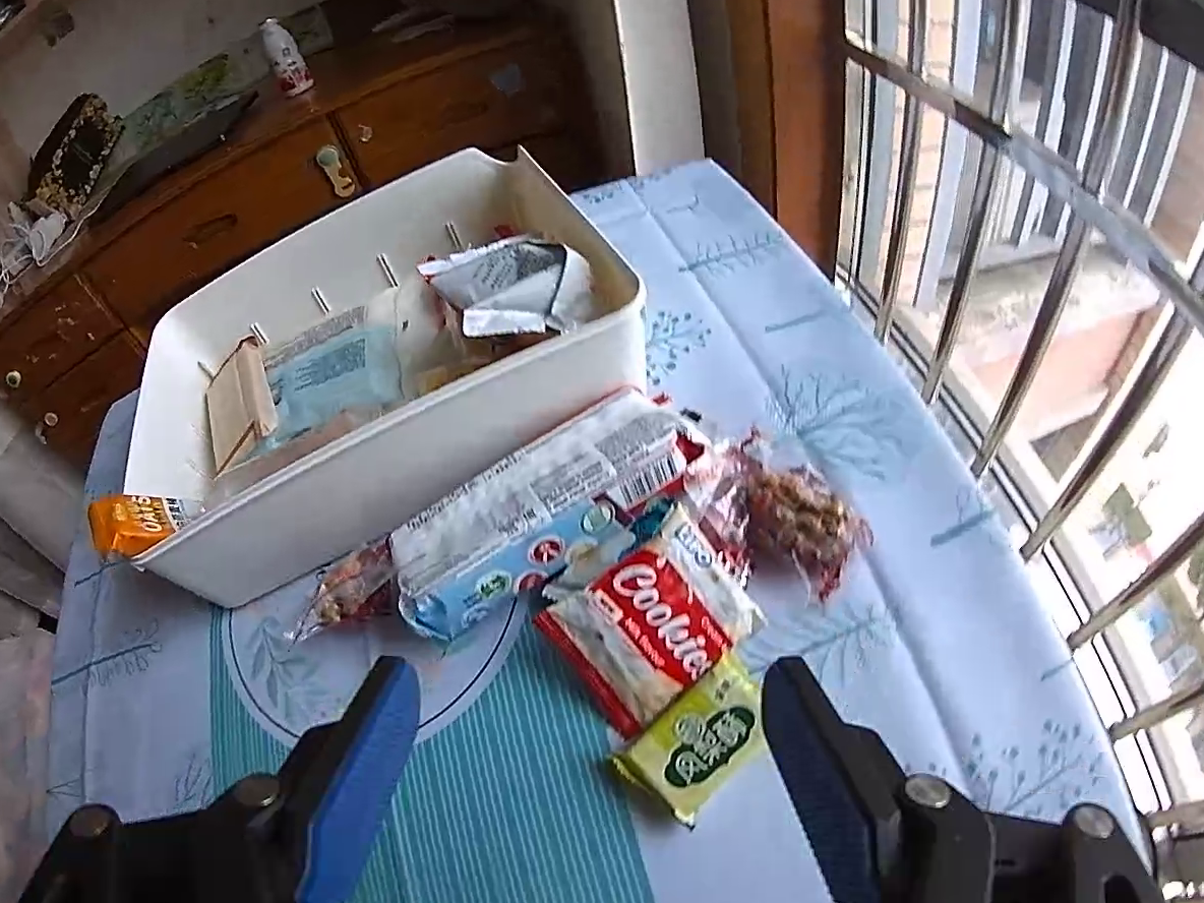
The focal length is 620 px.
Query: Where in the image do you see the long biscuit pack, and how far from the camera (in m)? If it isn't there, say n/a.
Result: (x=528, y=515), 0.272 m
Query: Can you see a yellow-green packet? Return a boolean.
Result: true
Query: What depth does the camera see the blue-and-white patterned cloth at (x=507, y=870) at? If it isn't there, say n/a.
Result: 0.242 m
